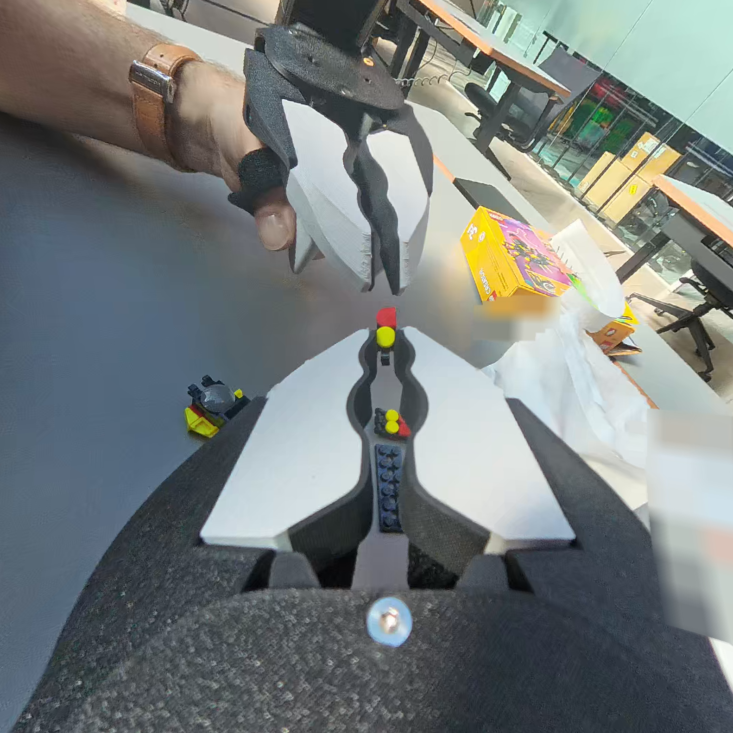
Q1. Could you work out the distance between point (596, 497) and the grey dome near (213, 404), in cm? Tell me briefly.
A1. The distance separating point (596, 497) and the grey dome near (213, 404) is roughly 16.5 cm.

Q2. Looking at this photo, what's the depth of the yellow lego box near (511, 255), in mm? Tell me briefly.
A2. The distance between the lens and the yellow lego box near (511, 255) is 349 mm.

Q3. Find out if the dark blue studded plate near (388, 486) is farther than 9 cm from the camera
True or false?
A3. True.

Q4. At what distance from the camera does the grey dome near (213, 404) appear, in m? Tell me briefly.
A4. From the lens, the grey dome near (213, 404) is about 0.185 m away.

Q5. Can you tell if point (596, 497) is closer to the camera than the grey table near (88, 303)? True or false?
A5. True.

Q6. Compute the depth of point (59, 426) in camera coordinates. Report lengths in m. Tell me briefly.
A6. Looking through the camera, point (59, 426) is about 0.173 m away.

